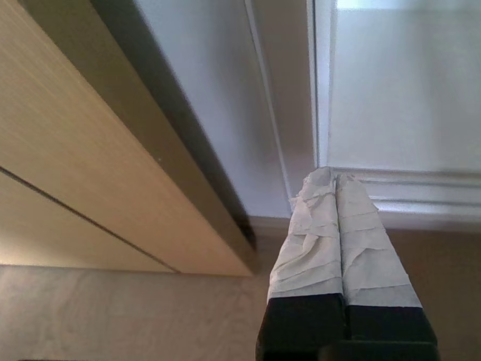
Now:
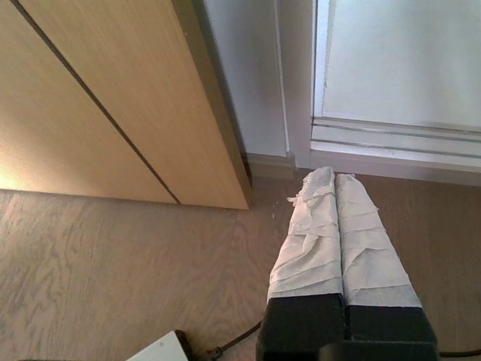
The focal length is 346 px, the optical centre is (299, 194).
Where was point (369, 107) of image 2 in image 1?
[379, 154]
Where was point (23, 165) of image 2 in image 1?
[9, 250]
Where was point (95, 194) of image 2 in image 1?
[88, 266]
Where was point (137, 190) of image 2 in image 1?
[132, 265]
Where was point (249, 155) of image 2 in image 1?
[252, 218]
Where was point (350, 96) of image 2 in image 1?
[357, 143]
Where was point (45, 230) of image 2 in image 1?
[40, 308]
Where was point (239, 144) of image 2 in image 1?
[239, 209]
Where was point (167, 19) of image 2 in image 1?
[135, 149]
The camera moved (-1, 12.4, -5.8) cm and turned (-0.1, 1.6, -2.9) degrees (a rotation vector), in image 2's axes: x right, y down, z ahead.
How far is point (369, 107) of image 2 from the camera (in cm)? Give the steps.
Match in image 1: (379, 154)
Lens distortion: small
Without the rotation = (379, 154) rotated by (0.1, -1.6, 2.9) degrees = (371, 157)
Parallax in y = 157 - 107 = 50 px
Pixels from centre = 157 - 194 = -37 px
Depth = (focal length * move down - pixels from centre * move ahead) / parallax = (346 * 12.4 - (-37) * (-5.8)) / 50 = (4290.4 - 214.6) / 50 = 4075.8 / 50 = 81.5 cm
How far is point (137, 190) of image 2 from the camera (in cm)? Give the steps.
Match in image 1: (132, 265)
Lens distortion: small
Without the rotation = (132, 265) rotated by (0.1, -1.6, 2.9) degrees = (117, 256)
Parallax in y = 256 - 190 = 66 px
Pixels from centre = 256 - 194 = 62 px
Depth = (focal length * move down - pixels from centre * move ahead) / parallax = (346 * 12.4 - 62 * (-5.8)) / 66 = (4290.4 - (-359.6)) / 66 = 4650 / 66 = 70.5 cm
